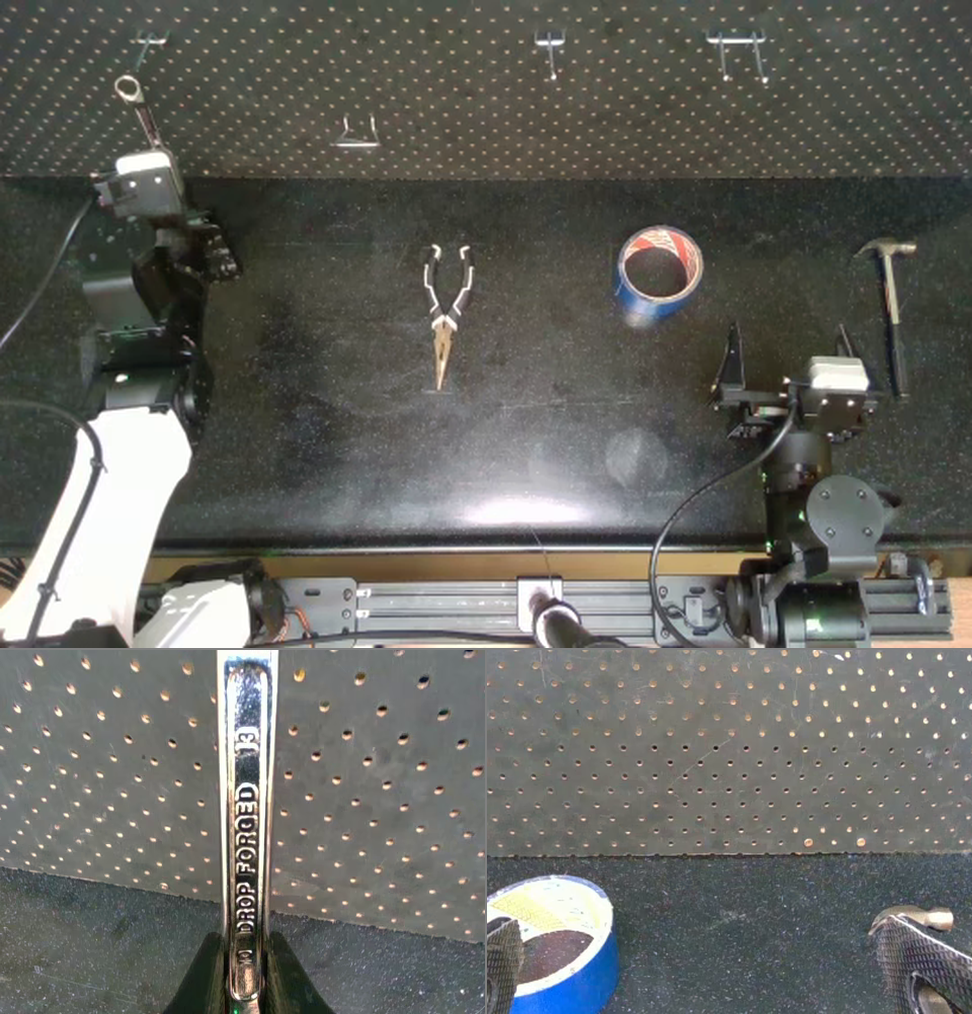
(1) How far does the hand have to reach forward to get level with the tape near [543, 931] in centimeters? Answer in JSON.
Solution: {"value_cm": 12.9}
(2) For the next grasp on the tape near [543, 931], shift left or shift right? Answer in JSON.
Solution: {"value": "left"}
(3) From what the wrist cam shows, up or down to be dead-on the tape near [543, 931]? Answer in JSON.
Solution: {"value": "down"}
